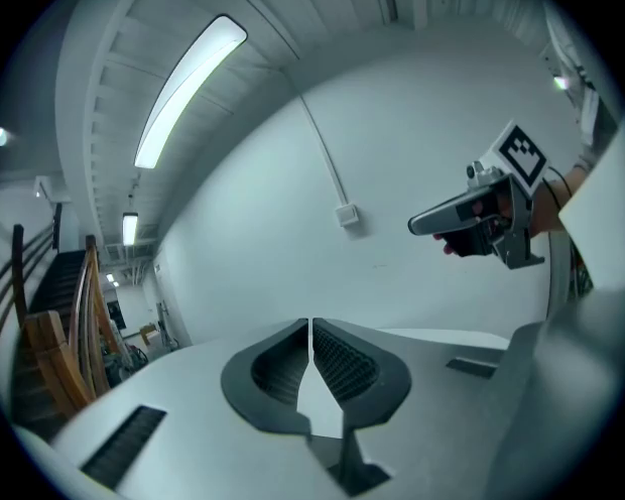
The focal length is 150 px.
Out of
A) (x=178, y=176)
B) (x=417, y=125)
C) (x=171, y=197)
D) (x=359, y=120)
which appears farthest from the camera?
(x=171, y=197)

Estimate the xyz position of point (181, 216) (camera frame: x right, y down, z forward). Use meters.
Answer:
(-1.663, -0.427, 1.560)

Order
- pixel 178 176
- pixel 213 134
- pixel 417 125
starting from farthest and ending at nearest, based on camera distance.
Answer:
pixel 178 176
pixel 213 134
pixel 417 125

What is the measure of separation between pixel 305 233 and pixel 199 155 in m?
1.612

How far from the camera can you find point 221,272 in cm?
123.0

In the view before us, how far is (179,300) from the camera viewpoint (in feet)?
6.532

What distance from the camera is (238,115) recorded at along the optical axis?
0.968 meters

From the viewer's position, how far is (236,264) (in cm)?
111.2

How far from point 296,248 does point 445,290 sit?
30.16 inches

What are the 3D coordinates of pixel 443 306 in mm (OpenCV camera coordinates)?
(594, 262, 548)

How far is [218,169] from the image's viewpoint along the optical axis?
3.678 feet

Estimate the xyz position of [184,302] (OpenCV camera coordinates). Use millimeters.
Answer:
(-1953, 823, 1865)

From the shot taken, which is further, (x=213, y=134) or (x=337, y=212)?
(x=213, y=134)

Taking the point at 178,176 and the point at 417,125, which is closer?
the point at 417,125

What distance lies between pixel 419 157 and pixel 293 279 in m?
0.896

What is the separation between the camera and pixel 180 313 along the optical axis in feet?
6.827

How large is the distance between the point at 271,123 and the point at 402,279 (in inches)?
48.07

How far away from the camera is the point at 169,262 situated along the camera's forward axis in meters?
1.996

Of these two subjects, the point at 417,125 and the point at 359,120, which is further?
the point at 359,120

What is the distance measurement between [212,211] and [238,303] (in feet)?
2.804

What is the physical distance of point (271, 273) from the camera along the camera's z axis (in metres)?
0.952

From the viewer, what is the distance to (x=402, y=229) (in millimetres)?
604

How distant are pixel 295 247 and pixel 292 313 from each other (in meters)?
0.419
